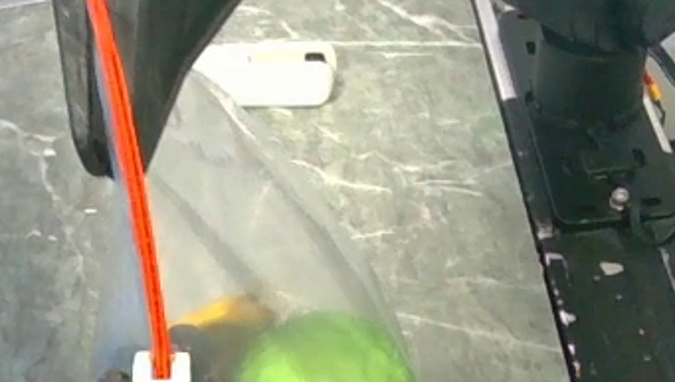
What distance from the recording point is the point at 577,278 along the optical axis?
50.1 cm

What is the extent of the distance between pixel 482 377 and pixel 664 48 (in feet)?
0.886

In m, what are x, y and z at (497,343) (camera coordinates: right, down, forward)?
(0.086, 0.084, 0.477)

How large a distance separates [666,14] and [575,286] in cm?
14.9

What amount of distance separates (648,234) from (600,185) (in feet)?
0.137

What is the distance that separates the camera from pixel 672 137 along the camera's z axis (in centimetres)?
56.3

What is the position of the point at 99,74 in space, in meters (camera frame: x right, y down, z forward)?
(-0.041, -0.020, 0.147)

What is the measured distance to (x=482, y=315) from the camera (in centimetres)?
49.0

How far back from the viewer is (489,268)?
51.2 cm

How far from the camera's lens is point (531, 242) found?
20.62 inches

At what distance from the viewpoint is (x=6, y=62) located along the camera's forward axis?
0.696 m

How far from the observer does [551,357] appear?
0.470 m

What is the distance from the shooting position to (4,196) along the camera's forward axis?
0.590 m

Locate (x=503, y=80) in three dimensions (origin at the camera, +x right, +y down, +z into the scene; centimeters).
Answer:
(10.9, -7.3, 61.5)

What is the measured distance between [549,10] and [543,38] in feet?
0.144

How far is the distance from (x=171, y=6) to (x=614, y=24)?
1.188 ft

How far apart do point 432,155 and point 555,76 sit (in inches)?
3.43

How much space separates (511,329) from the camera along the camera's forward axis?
1.585ft
